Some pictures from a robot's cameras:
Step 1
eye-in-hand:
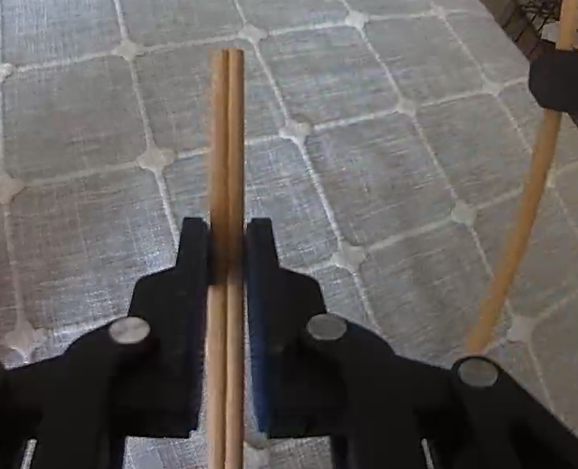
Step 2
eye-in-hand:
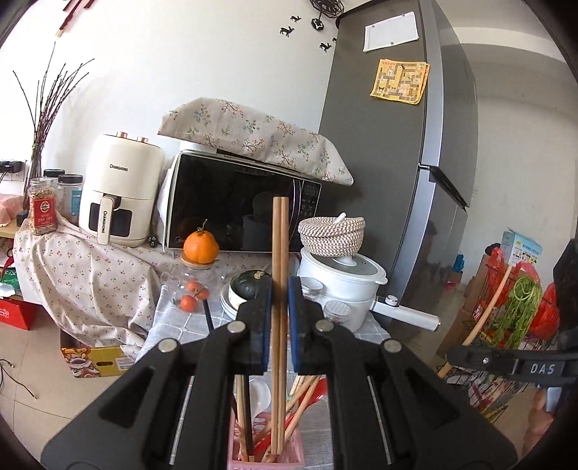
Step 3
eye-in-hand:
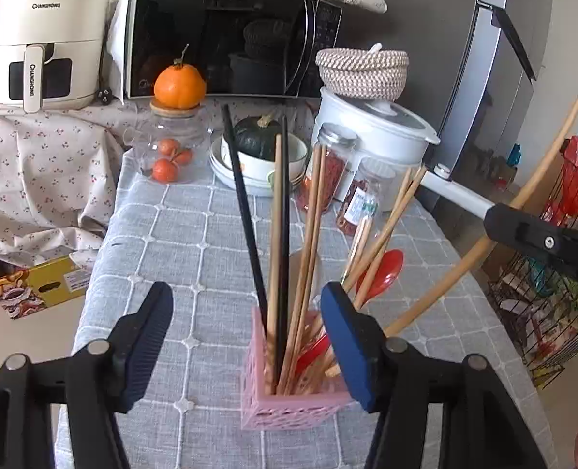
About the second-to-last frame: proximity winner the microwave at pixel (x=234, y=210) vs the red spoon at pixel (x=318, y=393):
The red spoon
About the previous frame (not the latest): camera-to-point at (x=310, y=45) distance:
0.856 m
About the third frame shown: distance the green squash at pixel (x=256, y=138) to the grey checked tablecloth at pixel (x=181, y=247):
0.214 m
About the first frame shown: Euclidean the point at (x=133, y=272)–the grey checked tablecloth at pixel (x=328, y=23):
0.189 m
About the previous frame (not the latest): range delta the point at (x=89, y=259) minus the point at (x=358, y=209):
-0.377 m
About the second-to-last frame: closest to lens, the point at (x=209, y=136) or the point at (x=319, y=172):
The point at (x=209, y=136)
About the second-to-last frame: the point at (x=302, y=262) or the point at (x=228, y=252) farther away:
The point at (x=228, y=252)
